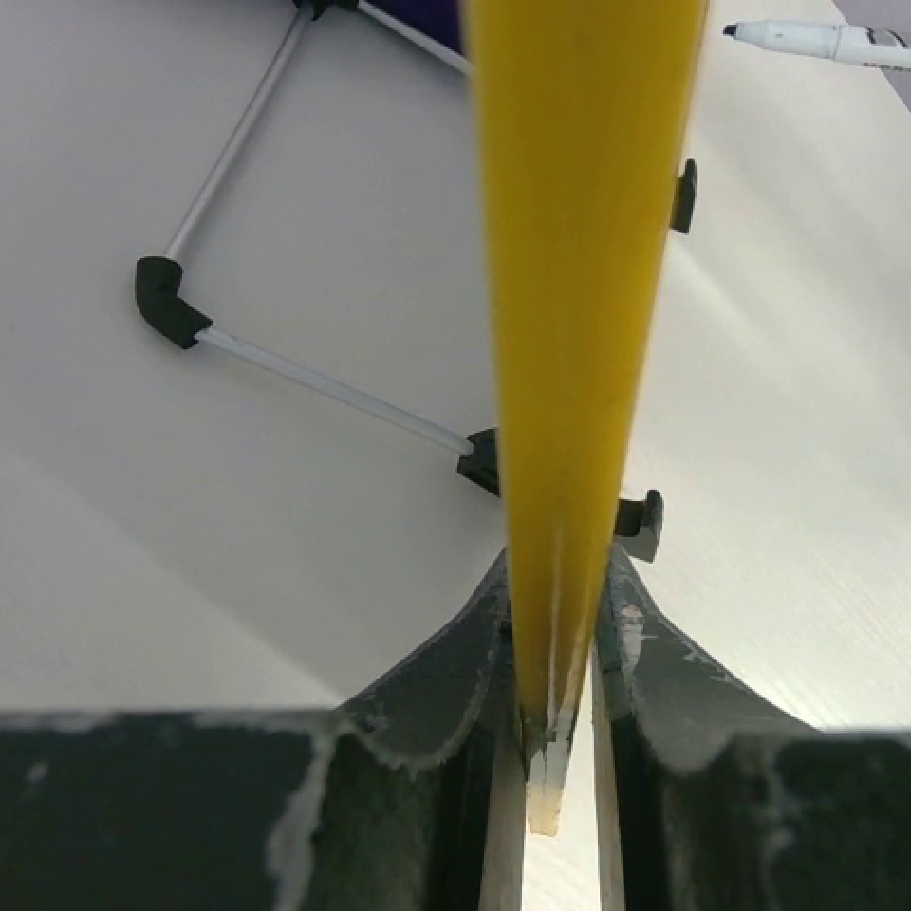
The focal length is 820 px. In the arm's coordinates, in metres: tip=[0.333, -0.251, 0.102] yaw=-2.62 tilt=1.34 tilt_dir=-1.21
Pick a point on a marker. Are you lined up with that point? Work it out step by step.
Marker: at (837, 42)
Spot straight below the gripper: (356, 644)
Offset right in the picture ≈ 0.077 m
Offset up in the picture ≈ 0.159 m
Picture right, in the arm's axes = (cos(yaw), sin(yaw)) = (cos(-2.62), sin(-2.62)) = (-0.867, -0.498)
Picture up, in the arm's axes = (-sin(yaw), cos(yaw)) = (0.498, -0.867)
Move = offset right × picture right + offset up × picture up = 0.077 × (-0.867, -0.498) + 0.159 × (0.498, -0.867) = (0.012, -0.176) m
Goal = tip + move = (0.333, -0.251) + (0.012, -0.176) = (0.345, -0.427) m
Distance to move = √(0.012² + (-0.176)²) = 0.176 m
Lined up (within 0.02 m)? 0.176 ≥ 0.02, so no
